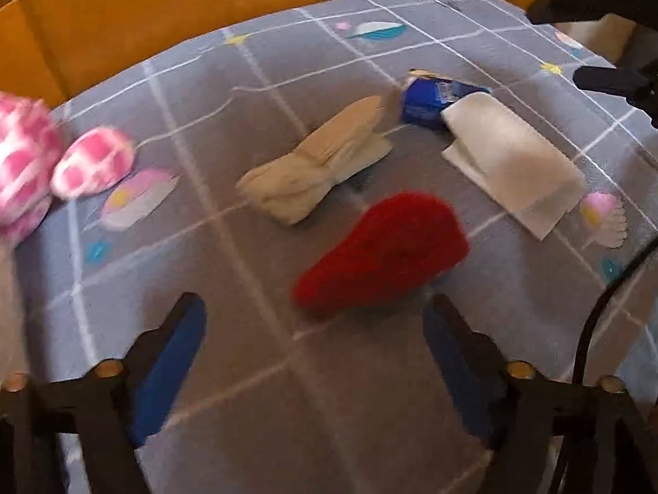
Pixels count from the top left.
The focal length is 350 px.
Suppose the picture is shown in a mirror. Does the white cloth @ (495,150) then appear on the right?
no
In a horizontally flipped print of this photo, which half, right or left, should you tell a friend to check for the white cloth @ (495,150)?
left
